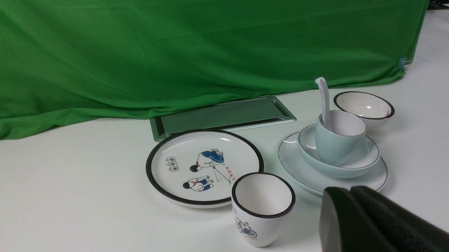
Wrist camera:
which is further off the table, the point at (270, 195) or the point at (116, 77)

The point at (116, 77) is higher.

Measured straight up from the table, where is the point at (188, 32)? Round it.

It's 16 cm up.

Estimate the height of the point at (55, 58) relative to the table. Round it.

It's 13 cm up.

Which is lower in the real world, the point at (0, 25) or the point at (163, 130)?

It's the point at (163, 130).

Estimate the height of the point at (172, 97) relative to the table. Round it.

Its height is 3 cm.

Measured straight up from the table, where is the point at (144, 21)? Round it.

Its height is 19 cm.

